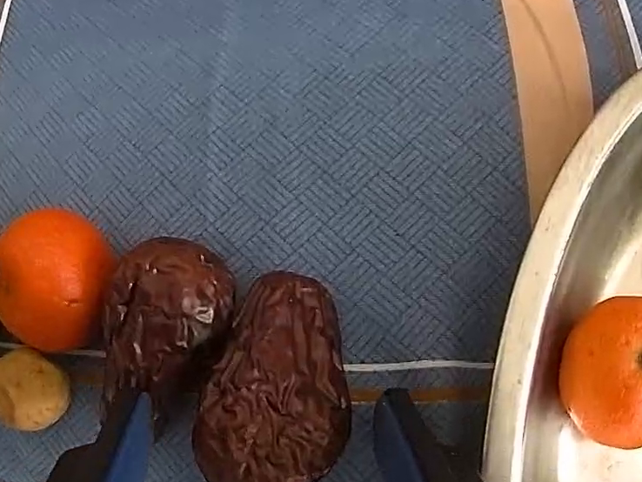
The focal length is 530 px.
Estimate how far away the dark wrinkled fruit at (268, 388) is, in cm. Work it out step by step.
True size ≈ 3.3 cm
Opposite edges: (217, 364), (350, 426)
Size in the image = √((350 − 217)² + (426 − 364)²) = 147 px
Depth = focal length × true size / size in the image = 530 × 3.3 / 147 = 11.9 cm
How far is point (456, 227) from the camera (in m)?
0.134
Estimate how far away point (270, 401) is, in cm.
11.1
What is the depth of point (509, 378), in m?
0.097
